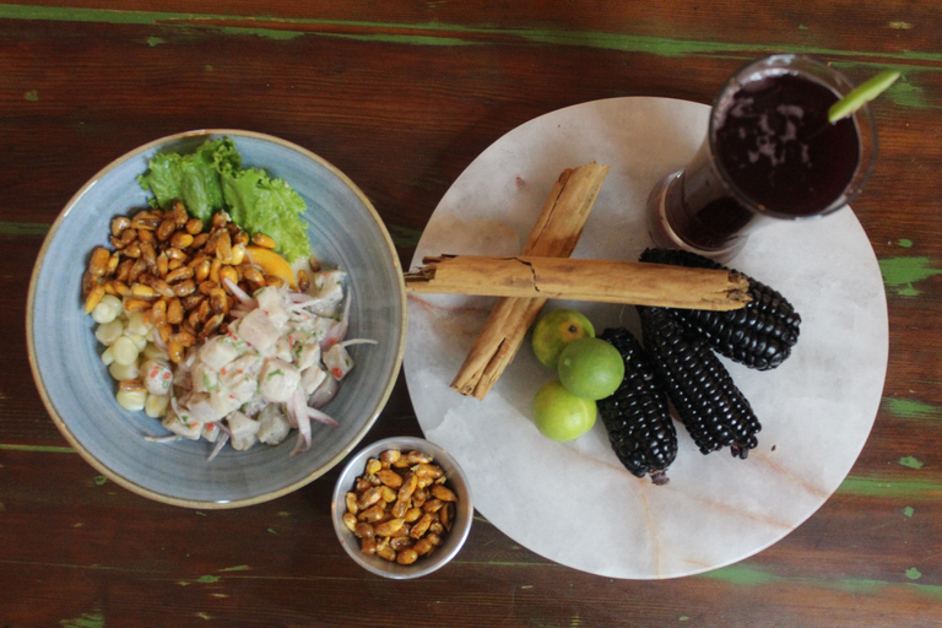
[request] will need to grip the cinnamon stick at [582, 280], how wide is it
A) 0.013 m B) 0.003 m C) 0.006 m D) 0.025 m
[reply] D) 0.025 m
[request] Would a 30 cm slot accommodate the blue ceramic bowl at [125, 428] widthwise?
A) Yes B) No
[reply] A) Yes
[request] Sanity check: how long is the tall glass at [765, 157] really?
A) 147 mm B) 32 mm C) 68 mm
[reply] A) 147 mm
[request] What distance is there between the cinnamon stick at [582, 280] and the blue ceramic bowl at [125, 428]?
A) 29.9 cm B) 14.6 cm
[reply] A) 29.9 cm
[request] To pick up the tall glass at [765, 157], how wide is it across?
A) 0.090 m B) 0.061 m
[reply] A) 0.090 m
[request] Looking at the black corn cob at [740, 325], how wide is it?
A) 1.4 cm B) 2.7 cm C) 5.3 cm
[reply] C) 5.3 cm
